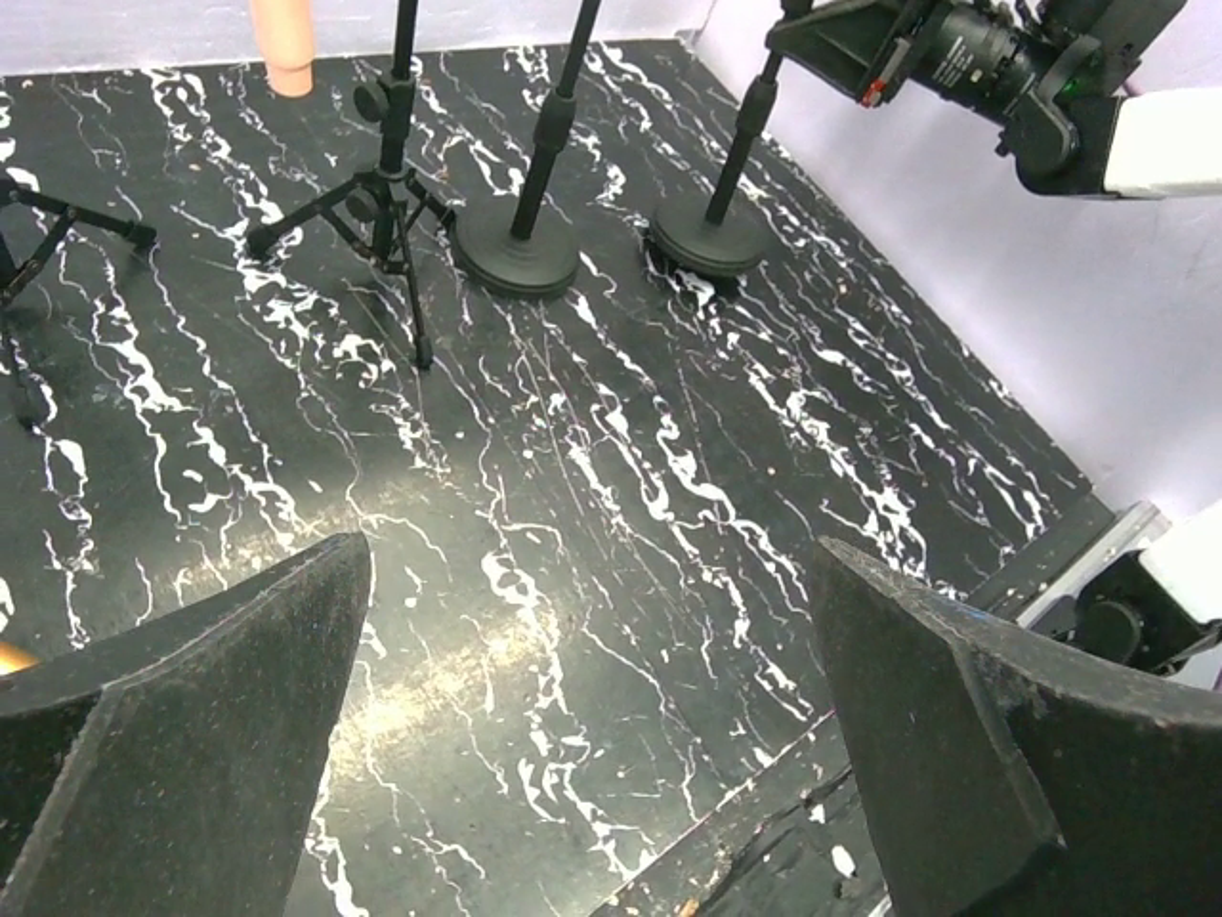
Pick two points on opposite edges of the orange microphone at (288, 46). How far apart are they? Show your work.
True span ≈ 3.0 cm
Edges: (260, 50), (313, 43)
Apparent span = sqrt((313 - 260)^2 + (50 - 43)^2) = 53 px
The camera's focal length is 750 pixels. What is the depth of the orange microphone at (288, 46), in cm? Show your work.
Distance = focal length * true span / apparent span = 750 * 3.0 / 53 = 42.5 cm
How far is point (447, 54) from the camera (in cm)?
74.7
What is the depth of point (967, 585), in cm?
59.7
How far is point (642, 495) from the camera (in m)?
0.541
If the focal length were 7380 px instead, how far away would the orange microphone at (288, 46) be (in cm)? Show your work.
Distance = focal length * true span / apparent span = 7380 * 3.0 / 53 = 417.7 cm
